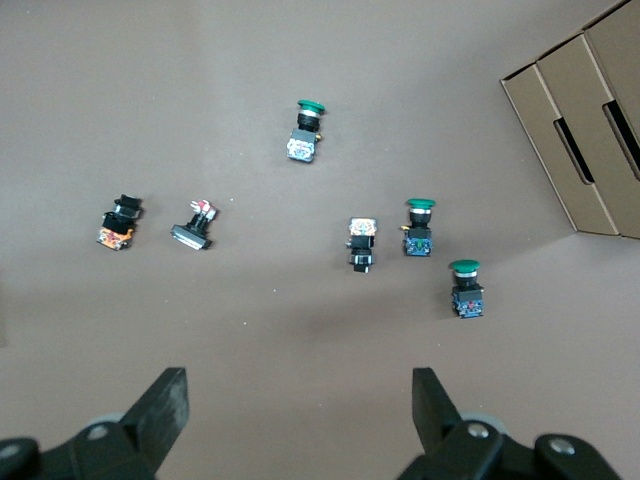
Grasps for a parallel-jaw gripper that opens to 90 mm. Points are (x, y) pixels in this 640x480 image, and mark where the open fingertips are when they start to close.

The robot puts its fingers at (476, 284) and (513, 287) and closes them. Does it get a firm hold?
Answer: No

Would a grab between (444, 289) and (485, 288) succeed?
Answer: Yes

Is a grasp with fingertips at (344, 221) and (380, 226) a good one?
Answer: Yes

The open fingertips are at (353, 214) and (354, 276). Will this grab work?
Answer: Yes

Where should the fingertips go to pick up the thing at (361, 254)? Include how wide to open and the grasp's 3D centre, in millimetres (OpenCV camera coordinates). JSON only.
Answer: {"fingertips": [[341, 245], [381, 246]], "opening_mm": 57, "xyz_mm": [55, 6, 554]}

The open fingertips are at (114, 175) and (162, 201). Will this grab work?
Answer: No

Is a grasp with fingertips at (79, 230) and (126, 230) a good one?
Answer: No

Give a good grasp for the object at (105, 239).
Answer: [[100, 220], [147, 218]]

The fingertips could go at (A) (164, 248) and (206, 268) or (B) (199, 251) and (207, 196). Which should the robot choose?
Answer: B

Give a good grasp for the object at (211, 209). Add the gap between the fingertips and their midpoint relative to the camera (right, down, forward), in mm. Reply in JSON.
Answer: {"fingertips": [[172, 212], [223, 245]], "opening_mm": 85, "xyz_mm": [-178, -17, 552]}

